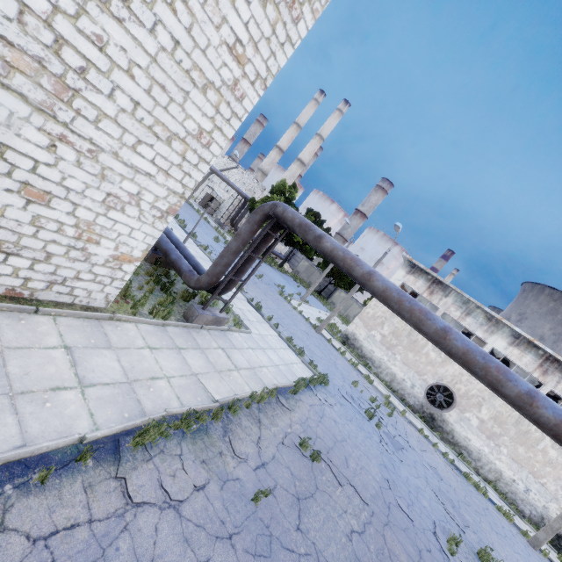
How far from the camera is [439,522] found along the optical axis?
10438mm

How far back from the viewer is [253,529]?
523 centimetres

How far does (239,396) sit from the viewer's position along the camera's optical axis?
8148 mm

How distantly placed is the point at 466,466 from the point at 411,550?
16.6 metres

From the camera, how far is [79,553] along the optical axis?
11.3 ft

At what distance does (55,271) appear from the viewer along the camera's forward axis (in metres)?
6.13

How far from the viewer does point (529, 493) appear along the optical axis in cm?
1900

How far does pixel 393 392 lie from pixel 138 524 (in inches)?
933

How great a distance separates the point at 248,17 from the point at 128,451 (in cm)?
834

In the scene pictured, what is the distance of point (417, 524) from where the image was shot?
9250 mm

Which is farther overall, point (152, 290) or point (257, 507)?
point (152, 290)

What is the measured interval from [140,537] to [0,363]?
3.55 m

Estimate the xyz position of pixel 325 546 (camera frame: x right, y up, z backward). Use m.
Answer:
(0.95, -5.68, -6.01)

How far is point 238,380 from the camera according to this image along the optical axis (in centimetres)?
909

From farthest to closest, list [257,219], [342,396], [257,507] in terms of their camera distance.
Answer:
[342,396]
[257,219]
[257,507]

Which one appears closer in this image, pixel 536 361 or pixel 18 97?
pixel 18 97

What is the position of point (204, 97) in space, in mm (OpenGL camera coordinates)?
(-1612, 3859, -5895)

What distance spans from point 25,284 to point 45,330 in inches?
43.3

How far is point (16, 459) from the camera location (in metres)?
3.74

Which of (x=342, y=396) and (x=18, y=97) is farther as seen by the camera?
(x=342, y=396)

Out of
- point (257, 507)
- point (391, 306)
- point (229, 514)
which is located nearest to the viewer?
point (229, 514)

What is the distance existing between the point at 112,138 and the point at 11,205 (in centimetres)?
210

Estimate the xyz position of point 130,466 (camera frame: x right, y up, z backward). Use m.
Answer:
(-2.48, -3.06, -4.62)
